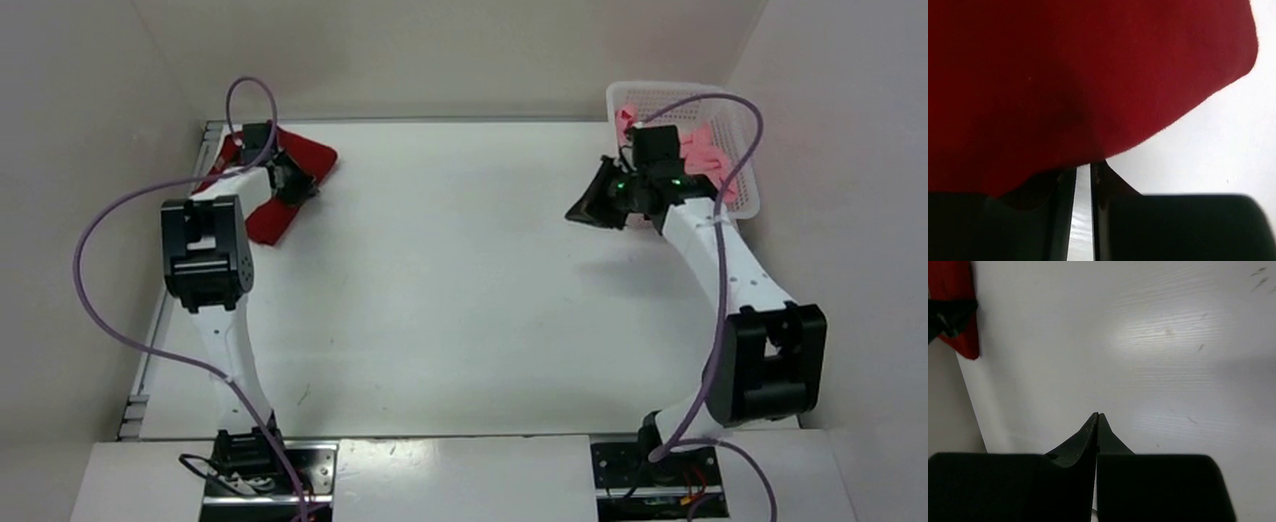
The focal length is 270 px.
Is the folded dark red t-shirt seen at (x=1045, y=51) to the gripper's left or to its right? Reply in plain English. -> To line up with the folded dark red t-shirt seen at (x=1045, y=51), the gripper must shift left.
Project the fingertip-to-folded dark red t-shirt seen at (x=1045, y=51) vector onto the approach axis: how long is it? I need it in millimeters. Reply in plain English. -> Along where the gripper points, the separation between its tips and the folded dark red t-shirt seen at (x=1045, y=51) is 8 mm.
